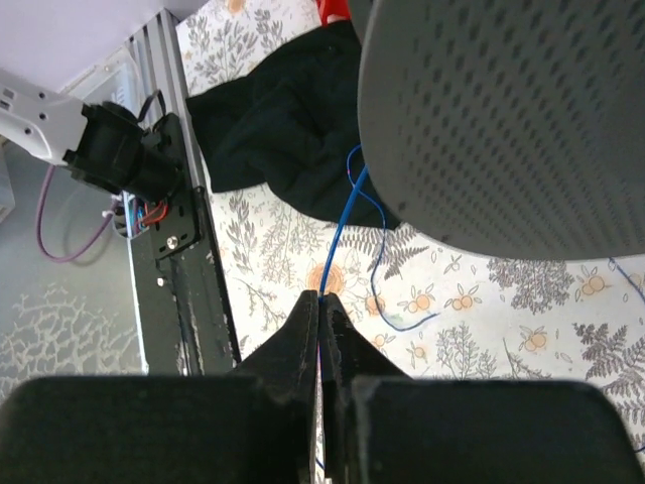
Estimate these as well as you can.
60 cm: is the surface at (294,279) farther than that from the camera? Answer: no
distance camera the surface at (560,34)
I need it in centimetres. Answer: 8 cm
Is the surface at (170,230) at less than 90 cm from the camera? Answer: yes
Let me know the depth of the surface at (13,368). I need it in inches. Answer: 24 in
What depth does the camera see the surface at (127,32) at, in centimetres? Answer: 69 cm
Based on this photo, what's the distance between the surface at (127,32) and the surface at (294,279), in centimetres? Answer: 53 cm
